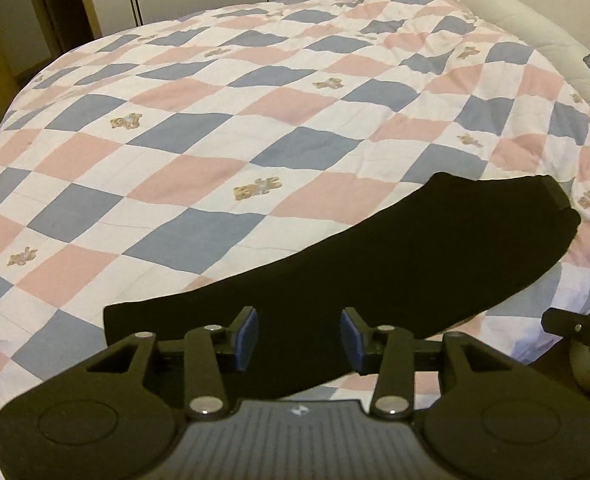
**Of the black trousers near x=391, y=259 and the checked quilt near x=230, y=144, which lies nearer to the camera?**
black trousers

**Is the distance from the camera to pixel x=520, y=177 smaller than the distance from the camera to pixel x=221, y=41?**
Yes

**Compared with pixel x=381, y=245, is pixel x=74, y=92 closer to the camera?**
No

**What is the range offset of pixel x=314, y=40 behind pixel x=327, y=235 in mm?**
360

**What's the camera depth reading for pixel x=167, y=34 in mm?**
888

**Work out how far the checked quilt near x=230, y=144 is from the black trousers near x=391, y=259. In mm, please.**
363

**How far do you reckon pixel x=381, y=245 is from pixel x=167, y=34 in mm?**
1042

